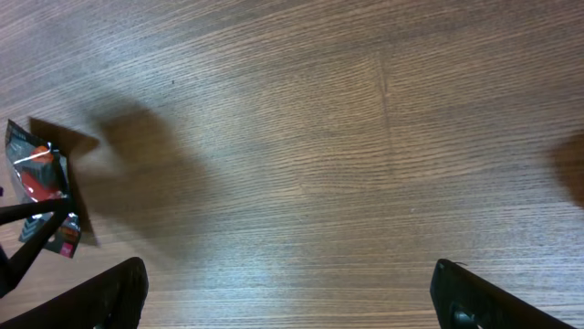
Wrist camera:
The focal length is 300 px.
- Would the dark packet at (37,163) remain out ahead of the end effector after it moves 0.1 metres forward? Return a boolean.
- True
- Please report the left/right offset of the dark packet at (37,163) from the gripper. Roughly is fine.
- 25 centimetres left
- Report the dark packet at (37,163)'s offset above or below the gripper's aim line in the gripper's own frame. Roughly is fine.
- 5 centimetres down
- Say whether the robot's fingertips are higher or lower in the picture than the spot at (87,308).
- Higher
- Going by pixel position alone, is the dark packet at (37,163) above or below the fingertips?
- Above
